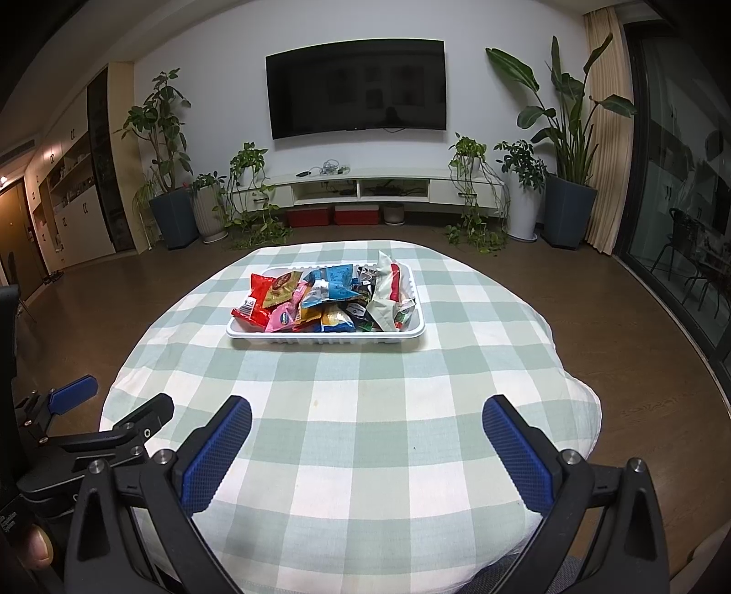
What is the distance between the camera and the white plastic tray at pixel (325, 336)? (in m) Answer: Depth: 0.35m.
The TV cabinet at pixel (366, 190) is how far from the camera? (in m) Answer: 2.02m from the camera.
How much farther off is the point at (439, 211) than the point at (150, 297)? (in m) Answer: Around 0.62m deeper.
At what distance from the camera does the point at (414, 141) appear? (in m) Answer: The point at (414, 141) sits about 1.85m away.
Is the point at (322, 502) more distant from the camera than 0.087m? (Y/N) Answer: Y
